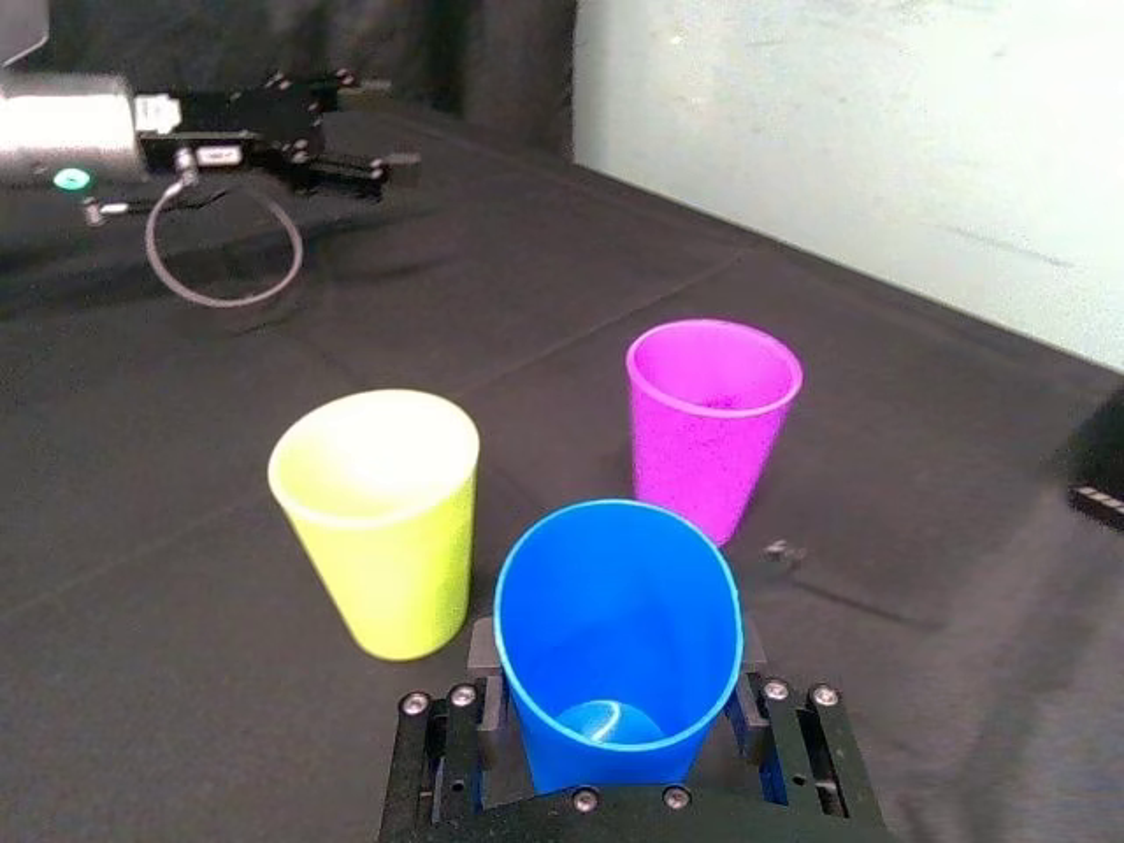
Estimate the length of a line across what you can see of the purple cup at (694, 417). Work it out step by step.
Real span ≈ 5.7 cm
Opposite edges: (629, 388), (770, 451)
Span in pixels = √((770 − 629)² + (451 − 388)²) = 154 px
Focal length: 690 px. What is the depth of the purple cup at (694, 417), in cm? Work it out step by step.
Distance = focal length × real span ÷ span in pixels = 690 × 5.7 ÷ 154 = 25.5 cm
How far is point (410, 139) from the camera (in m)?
0.728
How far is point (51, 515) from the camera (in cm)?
30.2
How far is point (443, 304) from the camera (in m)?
0.456
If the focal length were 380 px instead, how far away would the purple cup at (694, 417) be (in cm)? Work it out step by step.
Distance = focal length × real span ÷ span in pixels = 380 × 5.7 ÷ 154 = 14.1 cm
